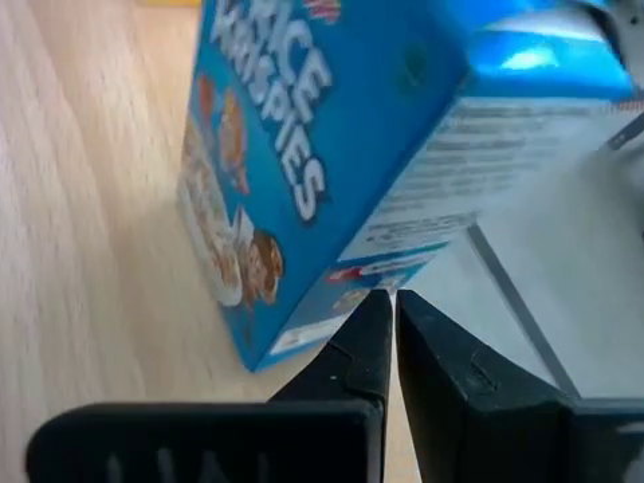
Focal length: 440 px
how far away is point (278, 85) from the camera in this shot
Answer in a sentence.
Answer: The camera is 9.0 cm from point (278, 85).
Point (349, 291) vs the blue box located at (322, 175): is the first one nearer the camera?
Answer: no
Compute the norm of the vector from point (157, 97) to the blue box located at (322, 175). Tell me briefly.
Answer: approx 13.0 cm
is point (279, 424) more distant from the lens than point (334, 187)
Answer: no
